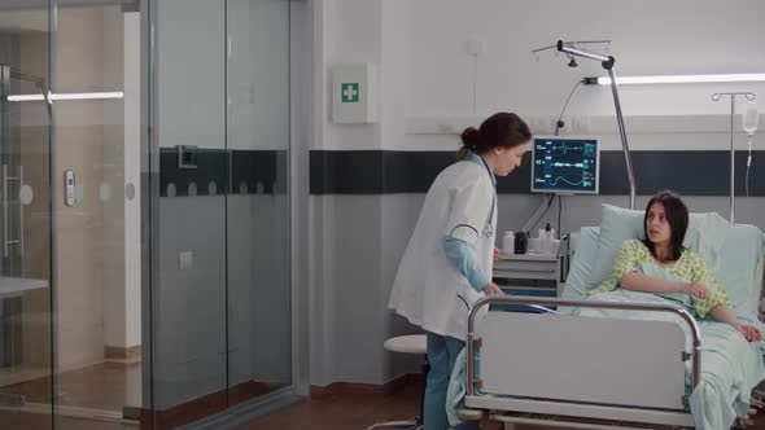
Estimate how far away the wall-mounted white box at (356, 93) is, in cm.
583.6
